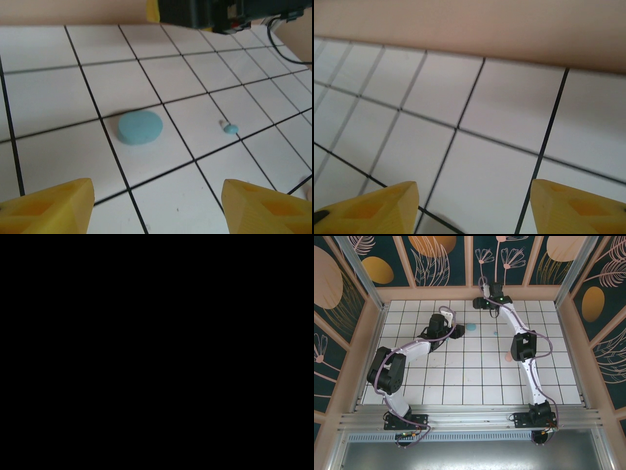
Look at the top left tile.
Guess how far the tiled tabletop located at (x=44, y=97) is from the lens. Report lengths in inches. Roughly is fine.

I'd estimate 10 inches.

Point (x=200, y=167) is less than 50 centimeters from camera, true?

yes

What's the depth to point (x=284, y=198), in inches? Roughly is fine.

3 inches from the camera.

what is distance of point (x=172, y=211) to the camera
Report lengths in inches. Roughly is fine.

About 9 inches from the camera.

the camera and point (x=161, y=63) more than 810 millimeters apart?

no

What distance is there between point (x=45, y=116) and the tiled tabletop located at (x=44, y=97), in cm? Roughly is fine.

The distance is about 3 centimeters.

